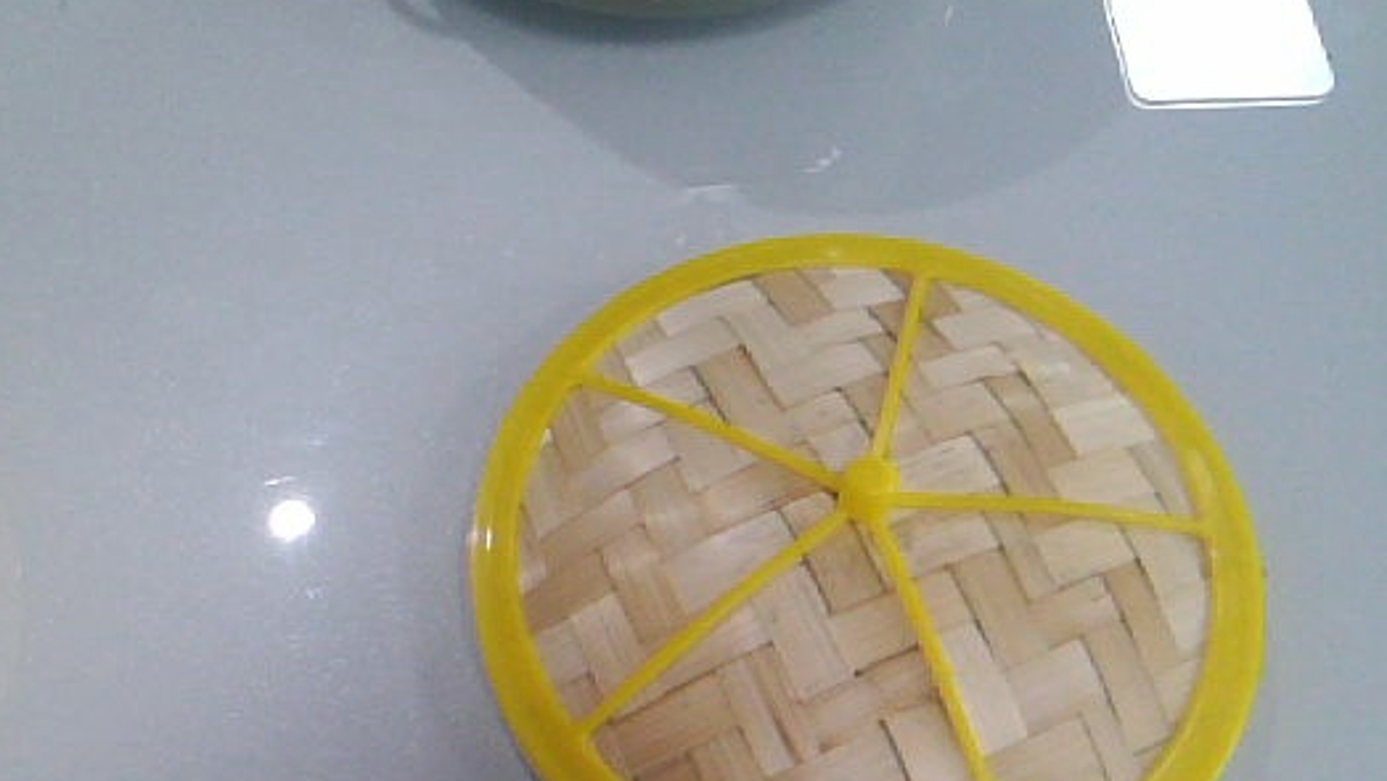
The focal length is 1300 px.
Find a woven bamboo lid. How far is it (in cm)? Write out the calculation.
Position in the image: (848, 517)
Edges: (476, 606), (1252, 546)
Span in pixels = sqrt((1252 - 476)**2 + (606 - 546)**2) = 778 px
Real span ~ 21.8 cm
Depth = focal length * real span / span in pixels = 1300 * 21.8 / 778 = 36.4 cm
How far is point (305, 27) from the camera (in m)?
0.507
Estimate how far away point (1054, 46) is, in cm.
49.0
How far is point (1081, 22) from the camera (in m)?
0.495
